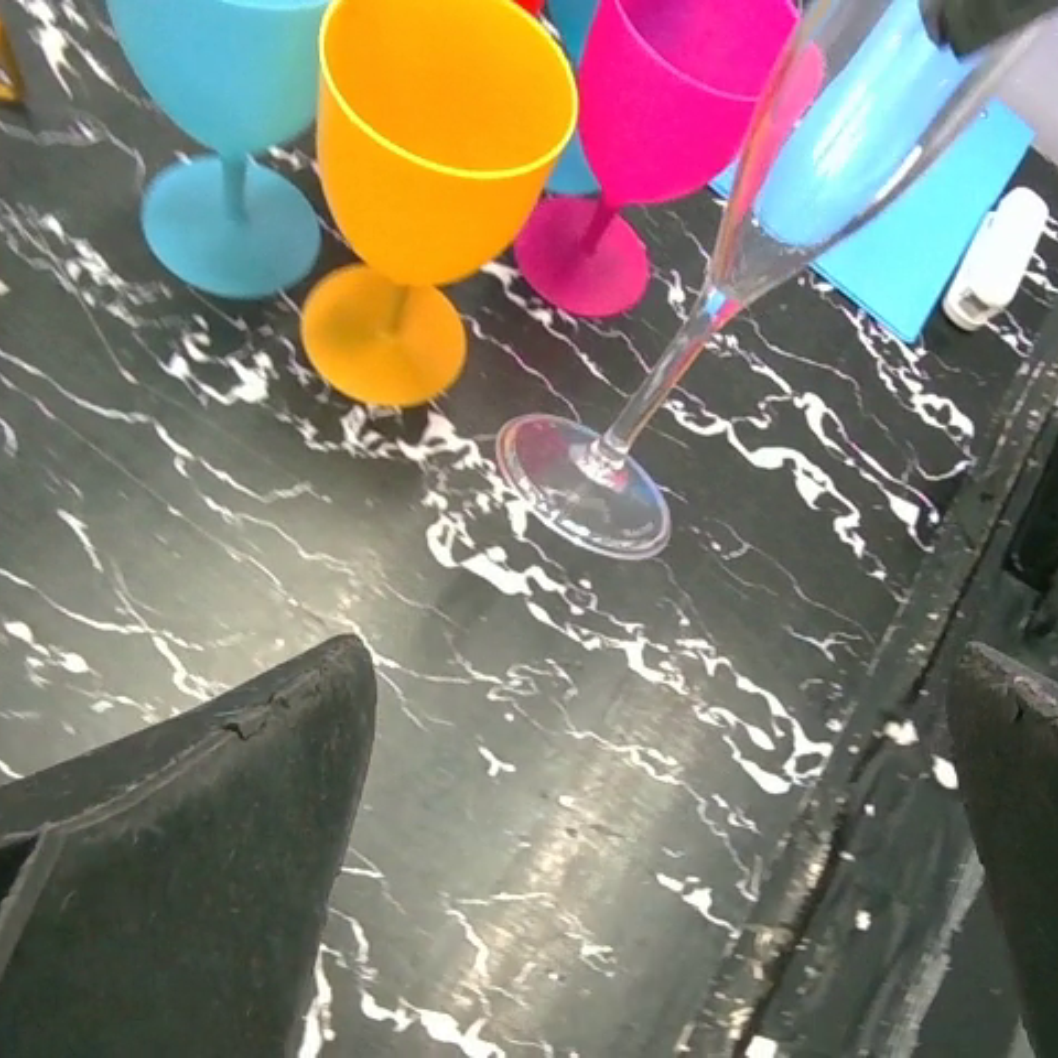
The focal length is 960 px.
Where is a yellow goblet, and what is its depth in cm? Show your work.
Position in the image: (446, 76)
Opposite edges: (326, 195), (533, 208)
Apparent size = √((533 - 326)² + (208 - 195)²) = 207 px
Physical size ≈ 6.9 cm
Distance from the camera = focal length × physical size / apparent size = 960 × 6.9 / 207 = 32.0 cm
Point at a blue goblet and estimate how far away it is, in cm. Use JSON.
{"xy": [219, 54], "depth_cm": 30.2}
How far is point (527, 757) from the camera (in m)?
0.407
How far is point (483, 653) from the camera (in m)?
0.415
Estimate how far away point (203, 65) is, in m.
0.306
